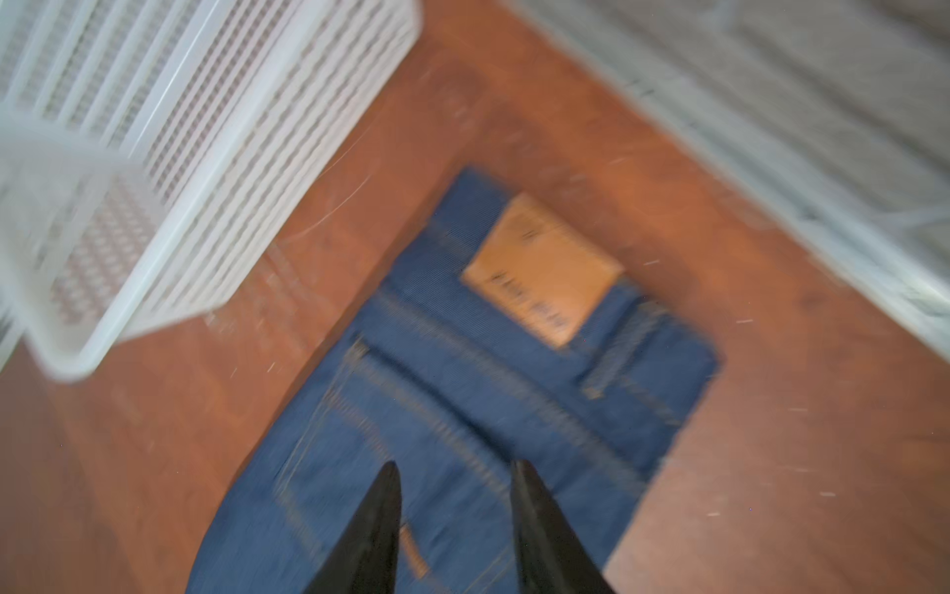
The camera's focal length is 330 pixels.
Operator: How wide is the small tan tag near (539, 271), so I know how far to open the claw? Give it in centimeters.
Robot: roughly 8.0 centimeters
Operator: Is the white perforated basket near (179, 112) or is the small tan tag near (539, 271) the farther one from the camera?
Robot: That would be the white perforated basket.
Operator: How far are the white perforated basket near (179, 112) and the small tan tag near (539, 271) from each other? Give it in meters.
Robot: Around 0.364 meters, point to point.
